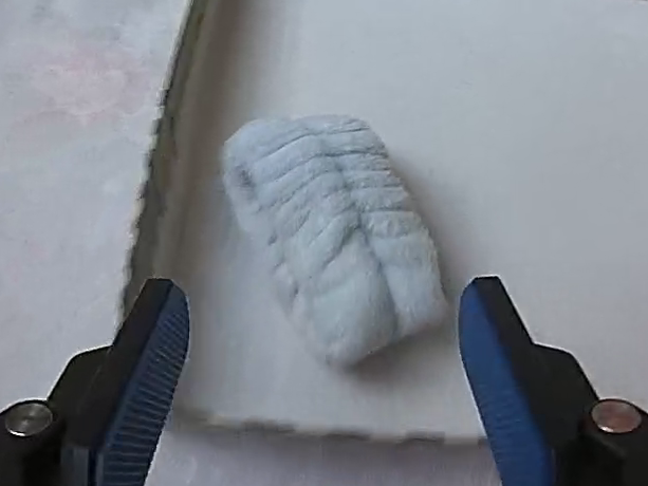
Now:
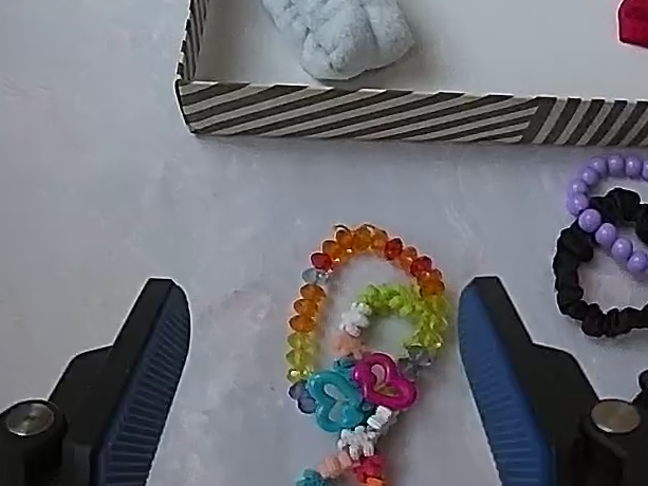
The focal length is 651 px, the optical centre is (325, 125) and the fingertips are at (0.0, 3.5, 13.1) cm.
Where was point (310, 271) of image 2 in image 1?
out of view
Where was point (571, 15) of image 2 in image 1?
out of view
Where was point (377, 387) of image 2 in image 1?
out of view
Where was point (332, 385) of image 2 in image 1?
out of view
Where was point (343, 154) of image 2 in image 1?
[337, 463]
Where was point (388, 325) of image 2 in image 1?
out of view
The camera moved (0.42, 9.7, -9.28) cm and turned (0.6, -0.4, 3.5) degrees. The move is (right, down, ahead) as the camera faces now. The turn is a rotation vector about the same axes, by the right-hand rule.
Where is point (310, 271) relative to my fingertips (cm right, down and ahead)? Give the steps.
In image 1: out of view, so can't triangulate
Estimated depth ≈ 24.2 cm
Right of the camera = (x - centre x) × depth / focal length = (310 - 325) × 24.2 / 651 = -0.6 cm
Down from the camera = (y - centre y) × depth / focal length = (271 - 125) × 24.2 / 651 = 5.4 cm
From the fingertips = (right, down, depth) - fingertips = (-0.6, 5.4, 24.2) - (0.0, 3.5, 13.1) = (-0.6, 1.9, 11.1) cm
Would closing now pinch that exact spot? no
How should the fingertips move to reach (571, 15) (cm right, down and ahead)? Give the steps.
In image 1: out of view, so can't triangulate
Estimated depth ≈ 33.3 cm
Right of the camera ≈ 13.4 cm
Down from the camera ≈ -6.0 cm
From the fingertips = (right, down, depth) - fingertips = (13.4, -6.0, 33.3) - (0.0, 3.5, 13.1) = (13.4, -9.5, 20.2) cm
Would closing now pinch that exact spot? no
